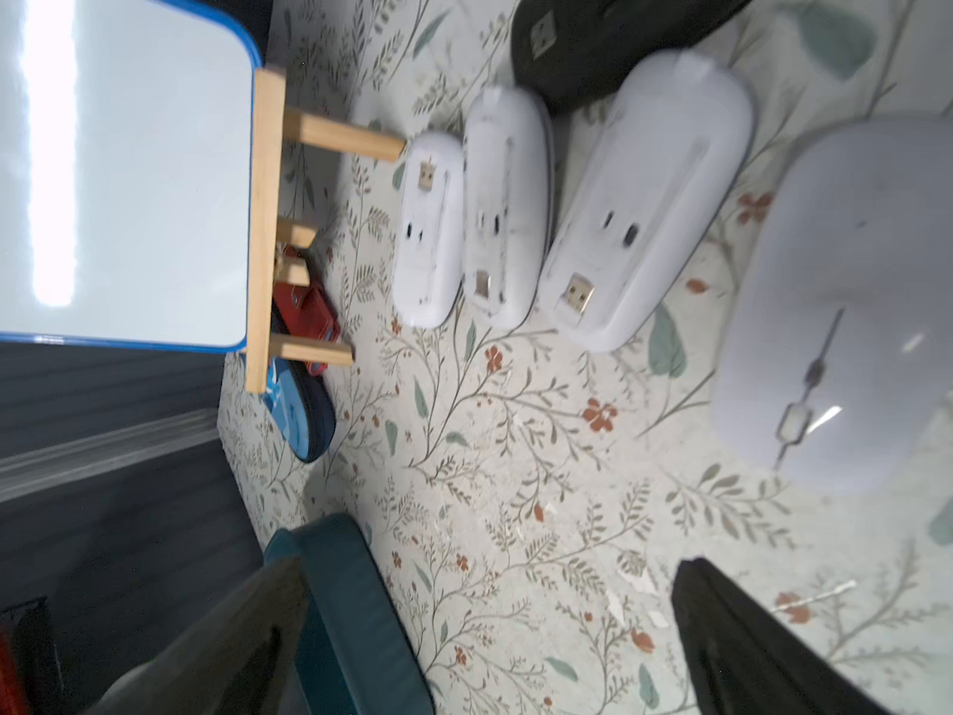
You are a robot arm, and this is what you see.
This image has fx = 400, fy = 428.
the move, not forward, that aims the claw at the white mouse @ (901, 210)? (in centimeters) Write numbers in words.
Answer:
right eleven centimetres, up seven centimetres
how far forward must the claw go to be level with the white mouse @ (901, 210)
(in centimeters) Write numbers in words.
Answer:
six centimetres
